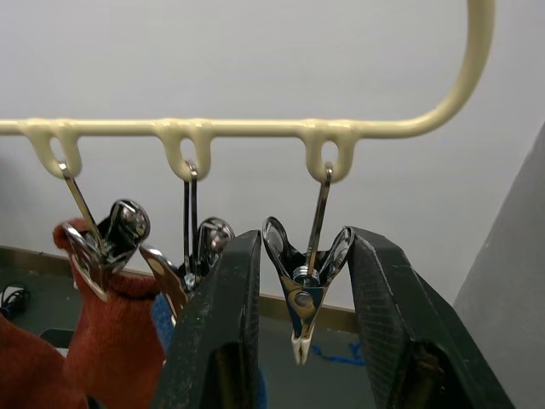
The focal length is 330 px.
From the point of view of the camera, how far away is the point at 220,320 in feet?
0.209

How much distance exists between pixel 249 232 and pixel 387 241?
3.8 cm

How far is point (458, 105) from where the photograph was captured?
10.5 cm

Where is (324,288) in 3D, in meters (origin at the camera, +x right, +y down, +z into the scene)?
(0.017, 0.028, 0.105)

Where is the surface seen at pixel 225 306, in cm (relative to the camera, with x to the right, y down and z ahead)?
(-0.9, 2.1, 6.7)

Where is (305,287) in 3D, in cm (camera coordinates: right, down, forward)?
(1.0, 2.7, 10.4)

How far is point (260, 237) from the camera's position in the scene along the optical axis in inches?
3.80

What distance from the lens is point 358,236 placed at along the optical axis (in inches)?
3.66

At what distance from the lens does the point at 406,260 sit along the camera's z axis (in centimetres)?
7.8

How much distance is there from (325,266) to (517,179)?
77.9 cm

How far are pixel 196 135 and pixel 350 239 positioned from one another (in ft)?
0.207

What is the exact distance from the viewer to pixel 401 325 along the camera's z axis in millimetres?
62

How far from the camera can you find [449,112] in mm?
106

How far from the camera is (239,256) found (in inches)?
3.17

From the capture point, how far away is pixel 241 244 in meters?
0.087
